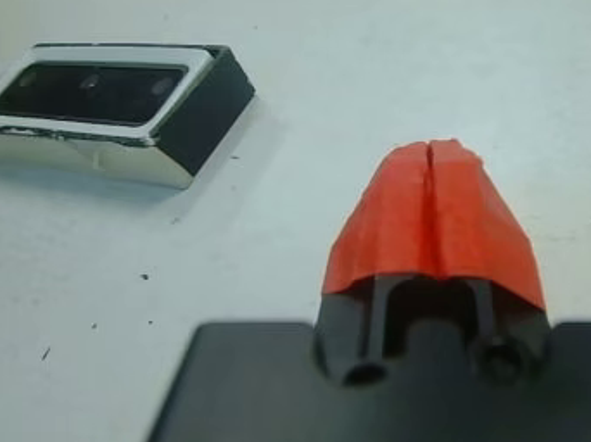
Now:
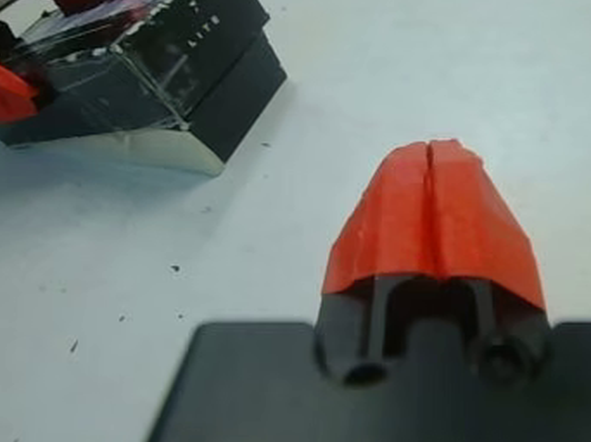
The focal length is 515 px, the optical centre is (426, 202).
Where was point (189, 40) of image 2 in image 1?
moved
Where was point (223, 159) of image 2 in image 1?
[192, 173]
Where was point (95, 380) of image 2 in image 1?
[64, 386]
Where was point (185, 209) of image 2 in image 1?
[156, 221]
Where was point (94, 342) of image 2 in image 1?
[63, 350]
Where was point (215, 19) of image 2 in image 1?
moved
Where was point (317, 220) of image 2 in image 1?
[281, 228]
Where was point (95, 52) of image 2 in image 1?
moved
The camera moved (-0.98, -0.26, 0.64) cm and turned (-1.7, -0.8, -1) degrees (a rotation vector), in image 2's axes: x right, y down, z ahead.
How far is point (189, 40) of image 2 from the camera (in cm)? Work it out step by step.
Same point in image 1: it moved, so can't triangulate
Depth ≈ 15.4 cm
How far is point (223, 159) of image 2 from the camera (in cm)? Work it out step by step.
Same point in image 1: (192, 173)
Lens distortion: small
With the camera's turn undone = (192, 173) rotated by (1.7, 0.8, 1) degrees = (201, 154)
Shift in x = 201 − 223 = -22 px
Pixels from centre = 201 − 426 = -225 px
Depth = (focal length × move right − pixels from centre × move ahead) ÷ shift = (515 × (-0.98) − (-225) × 0.64) ÷ (-22) = (-504.7 − (-144)) ÷ (-22) = -360.7 ÷ (-22) = 16.4 cm
